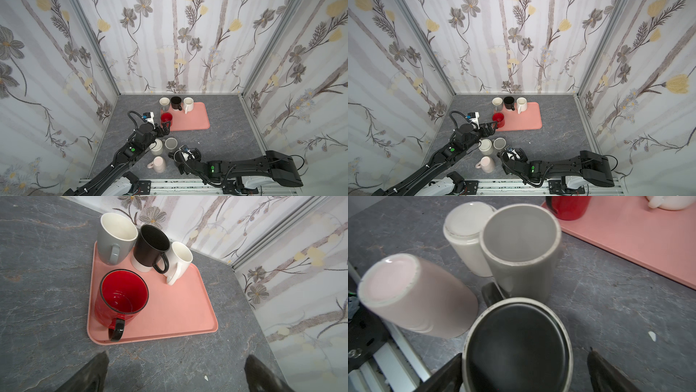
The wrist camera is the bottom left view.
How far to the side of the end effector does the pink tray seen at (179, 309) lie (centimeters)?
right 1.4 centimeters
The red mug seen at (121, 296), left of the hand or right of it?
left
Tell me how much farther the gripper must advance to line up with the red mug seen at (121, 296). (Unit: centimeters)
around 21.5 centimeters
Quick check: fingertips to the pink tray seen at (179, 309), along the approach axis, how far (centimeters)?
around 27.8 centimeters
